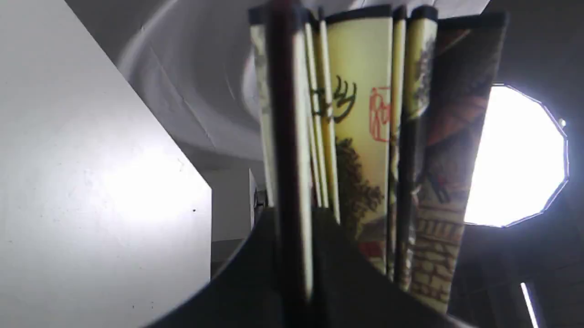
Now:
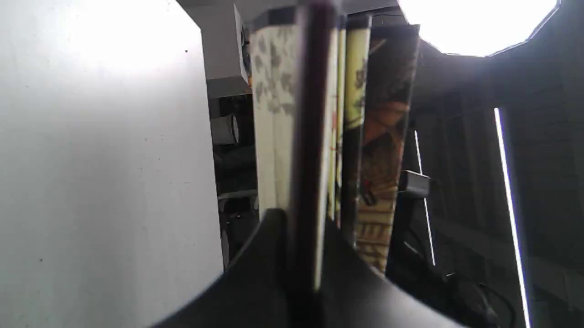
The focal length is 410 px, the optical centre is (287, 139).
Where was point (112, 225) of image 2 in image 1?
out of view
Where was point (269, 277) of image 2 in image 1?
on the gripper
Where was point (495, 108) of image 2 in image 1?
[522, 283]
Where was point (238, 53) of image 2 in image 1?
[250, 214]
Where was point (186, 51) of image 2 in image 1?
[194, 210]
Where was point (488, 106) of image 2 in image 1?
[513, 280]
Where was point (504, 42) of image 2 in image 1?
[518, 212]
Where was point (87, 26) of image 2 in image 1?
[93, 182]
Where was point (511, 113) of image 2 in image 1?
[539, 289]
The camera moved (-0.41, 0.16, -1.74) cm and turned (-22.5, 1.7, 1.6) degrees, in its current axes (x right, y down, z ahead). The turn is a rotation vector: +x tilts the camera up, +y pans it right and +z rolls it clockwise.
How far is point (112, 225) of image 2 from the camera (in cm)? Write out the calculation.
Same point in image 1: out of view, so can't triangulate
Depth ≈ 31.4 cm
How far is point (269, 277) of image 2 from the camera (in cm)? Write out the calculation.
Same point in image 1: it moves with the camera, so can't triangulate
Depth ≈ 7.9 cm
